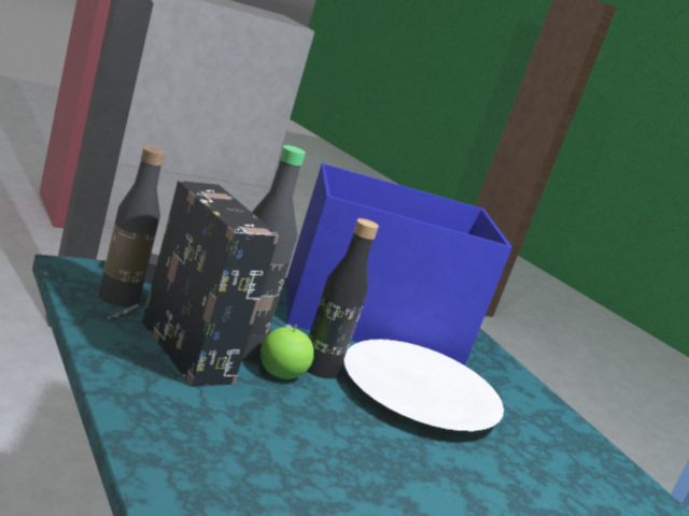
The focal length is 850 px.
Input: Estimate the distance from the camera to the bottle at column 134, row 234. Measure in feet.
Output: Around 3.9 ft
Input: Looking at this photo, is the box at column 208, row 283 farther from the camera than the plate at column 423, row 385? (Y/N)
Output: N
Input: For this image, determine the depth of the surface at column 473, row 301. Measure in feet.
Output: Around 4.4 ft
